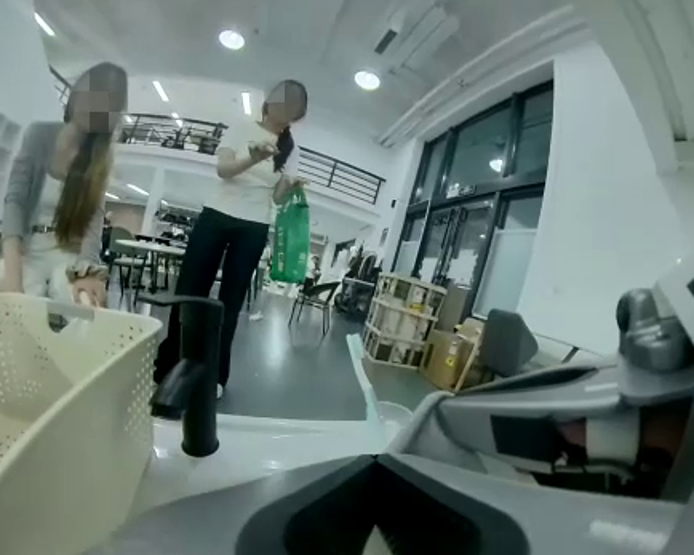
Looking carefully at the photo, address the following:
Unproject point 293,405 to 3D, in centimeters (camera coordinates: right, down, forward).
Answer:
(-31.7, 70.7, 121.6)

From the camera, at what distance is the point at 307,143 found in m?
5.395

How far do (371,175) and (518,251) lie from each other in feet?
13.563

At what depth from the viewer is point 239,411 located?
1.037 metres

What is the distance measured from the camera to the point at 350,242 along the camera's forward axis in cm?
609.8

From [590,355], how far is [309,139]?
617.3 centimetres

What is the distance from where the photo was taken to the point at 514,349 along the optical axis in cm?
117.6

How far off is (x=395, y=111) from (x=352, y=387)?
5.743 meters

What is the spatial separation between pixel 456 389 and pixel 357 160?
5.441 m

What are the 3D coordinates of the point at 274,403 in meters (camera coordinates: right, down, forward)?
(-0.420, 0.683, 1.191)

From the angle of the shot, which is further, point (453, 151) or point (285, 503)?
point (453, 151)

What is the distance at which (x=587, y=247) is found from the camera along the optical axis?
5.046ft

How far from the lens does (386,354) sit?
220.1 centimetres

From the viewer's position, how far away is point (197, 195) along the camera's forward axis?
195.40 inches

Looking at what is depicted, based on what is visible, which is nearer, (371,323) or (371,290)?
(371,323)

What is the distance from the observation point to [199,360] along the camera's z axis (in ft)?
0.674

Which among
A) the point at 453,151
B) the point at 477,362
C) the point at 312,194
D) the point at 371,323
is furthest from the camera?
the point at 312,194

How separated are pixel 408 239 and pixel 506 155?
7.890 feet

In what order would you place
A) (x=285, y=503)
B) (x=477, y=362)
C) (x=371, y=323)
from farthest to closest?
1. (x=371, y=323)
2. (x=477, y=362)
3. (x=285, y=503)

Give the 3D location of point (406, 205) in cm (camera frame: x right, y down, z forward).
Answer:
(124.4, -156.2, 508.6)

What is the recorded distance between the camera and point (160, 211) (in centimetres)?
475.5

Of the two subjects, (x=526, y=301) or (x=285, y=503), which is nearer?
(x=285, y=503)

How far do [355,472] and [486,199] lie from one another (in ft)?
12.620
